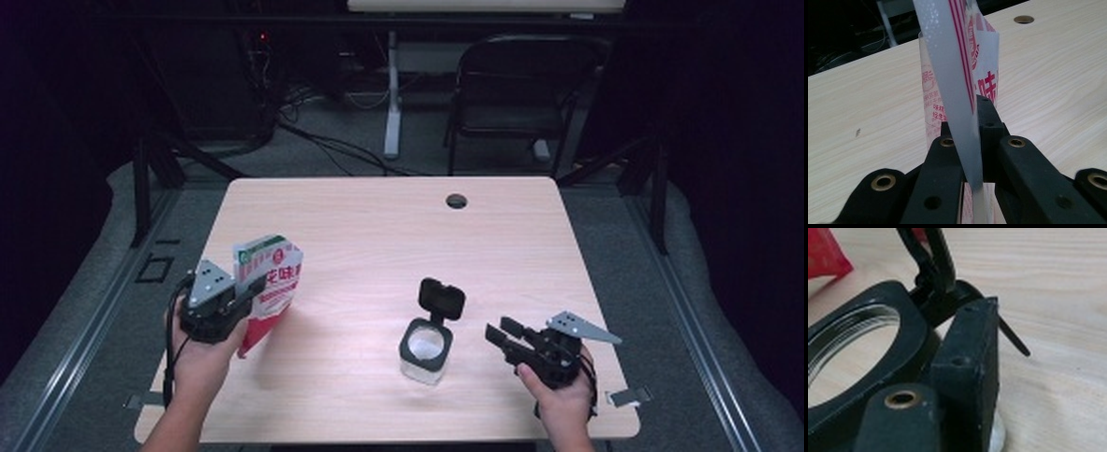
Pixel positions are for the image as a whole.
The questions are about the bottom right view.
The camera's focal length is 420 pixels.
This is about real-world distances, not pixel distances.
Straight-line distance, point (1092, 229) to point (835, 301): 25 centimeters.
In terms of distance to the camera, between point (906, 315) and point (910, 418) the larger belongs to point (906, 315).
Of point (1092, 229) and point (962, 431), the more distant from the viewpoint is point (1092, 229).
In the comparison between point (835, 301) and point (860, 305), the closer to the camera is point (860, 305).
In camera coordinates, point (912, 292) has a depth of 19 centimeters.
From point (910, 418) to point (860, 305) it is 15 centimeters.
